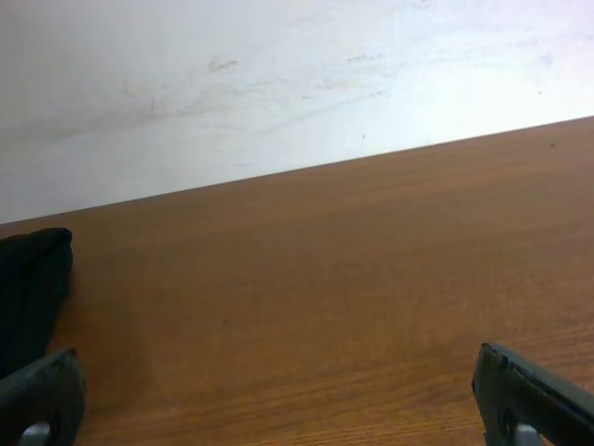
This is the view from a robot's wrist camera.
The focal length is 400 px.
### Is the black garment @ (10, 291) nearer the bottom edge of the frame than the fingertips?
No

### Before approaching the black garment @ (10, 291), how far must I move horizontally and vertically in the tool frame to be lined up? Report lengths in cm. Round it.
Left by 25 centimeters and down by 14 centimeters

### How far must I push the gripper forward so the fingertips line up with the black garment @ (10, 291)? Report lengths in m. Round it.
0.23 meters

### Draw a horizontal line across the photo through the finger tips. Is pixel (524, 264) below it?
No

